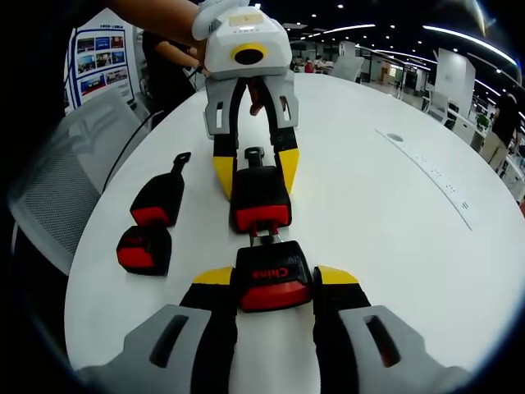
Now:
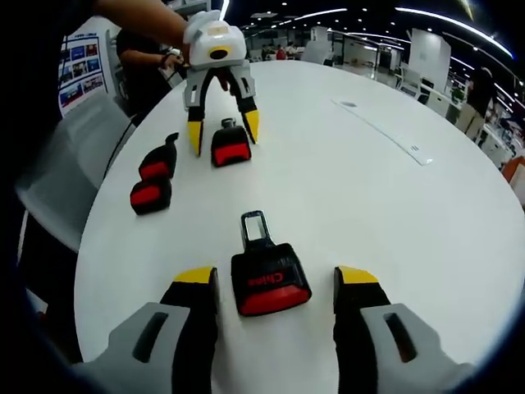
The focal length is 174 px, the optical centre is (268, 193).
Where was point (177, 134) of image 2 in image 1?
[189, 155]
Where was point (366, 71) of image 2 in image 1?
[392, 90]
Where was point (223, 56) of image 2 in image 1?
[256, 60]
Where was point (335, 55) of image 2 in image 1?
[363, 72]
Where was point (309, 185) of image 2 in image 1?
[363, 275]
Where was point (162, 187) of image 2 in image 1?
[158, 253]
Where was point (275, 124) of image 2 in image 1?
[316, 160]
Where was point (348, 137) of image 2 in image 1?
[403, 190]
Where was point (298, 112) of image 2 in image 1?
[342, 145]
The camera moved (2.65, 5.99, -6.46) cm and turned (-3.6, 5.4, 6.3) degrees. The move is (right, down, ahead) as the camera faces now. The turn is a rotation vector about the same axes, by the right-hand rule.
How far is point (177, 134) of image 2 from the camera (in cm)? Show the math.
Match in image 1: (189, 155)
Lens distortion: too large to triangulate
Depth by eye ≈ 31.0 cm
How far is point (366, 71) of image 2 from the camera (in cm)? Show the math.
Match in image 1: (392, 90)
Lens distortion: too large to triangulate
Depth by eye ≈ 411.9 cm
